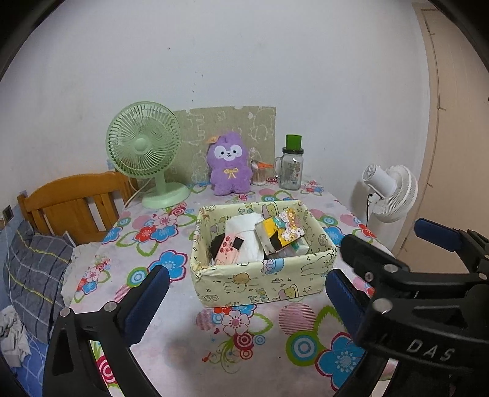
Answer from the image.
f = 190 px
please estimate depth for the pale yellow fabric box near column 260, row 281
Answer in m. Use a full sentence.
The camera sees the pale yellow fabric box near column 260, row 281 at a depth of 0.233 meters.
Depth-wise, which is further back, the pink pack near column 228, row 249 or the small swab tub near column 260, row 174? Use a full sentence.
In this photo, of the pink pack near column 228, row 249 and the small swab tub near column 260, row 174, the more distant one is the small swab tub.
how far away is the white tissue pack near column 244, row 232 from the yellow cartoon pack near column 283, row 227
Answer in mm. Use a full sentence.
A string stretched from the yellow cartoon pack near column 283, row 227 to the white tissue pack near column 244, row 232 would measure 61 millimeters.
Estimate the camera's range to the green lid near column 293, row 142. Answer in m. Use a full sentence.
The green lid near column 293, row 142 is at a depth of 0.561 meters.
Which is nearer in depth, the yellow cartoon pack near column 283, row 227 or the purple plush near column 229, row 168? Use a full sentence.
The nearer to the camera, of the yellow cartoon pack near column 283, row 227 and the purple plush near column 229, row 168, is the yellow cartoon pack.
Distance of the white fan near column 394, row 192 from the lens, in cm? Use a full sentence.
Measured from the camera, the white fan near column 394, row 192 is 63.5 centimeters away.
